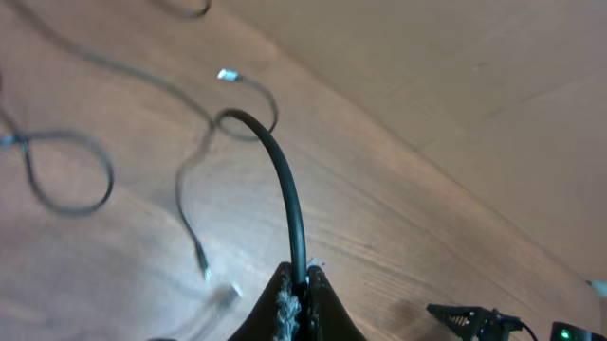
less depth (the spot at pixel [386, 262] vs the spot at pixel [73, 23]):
spot at pixel [73, 23]
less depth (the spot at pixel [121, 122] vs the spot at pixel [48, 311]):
spot at pixel [48, 311]
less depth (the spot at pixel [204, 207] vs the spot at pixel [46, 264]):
spot at pixel [46, 264]
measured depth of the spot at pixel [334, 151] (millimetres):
591
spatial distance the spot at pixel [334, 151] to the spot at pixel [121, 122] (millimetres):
354
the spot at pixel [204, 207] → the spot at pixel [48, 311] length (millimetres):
207
